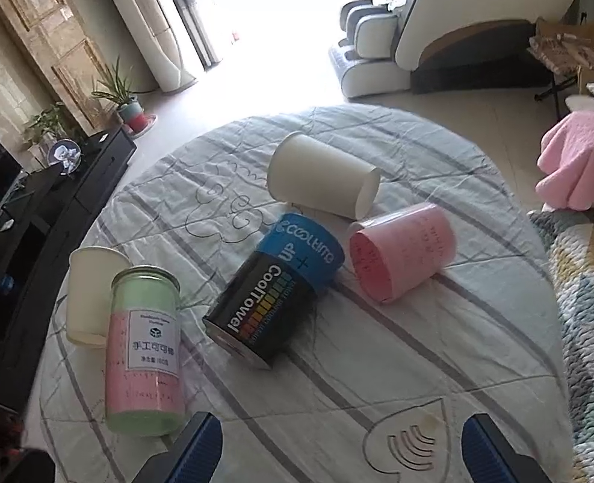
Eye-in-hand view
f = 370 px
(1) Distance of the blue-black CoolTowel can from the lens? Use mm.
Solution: 259 millimetres
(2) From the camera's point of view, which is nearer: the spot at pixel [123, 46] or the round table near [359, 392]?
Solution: The round table near [359, 392]
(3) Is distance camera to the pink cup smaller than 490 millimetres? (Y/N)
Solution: Y
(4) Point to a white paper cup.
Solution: [89, 296]
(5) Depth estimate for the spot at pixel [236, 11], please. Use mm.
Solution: 2729 millimetres
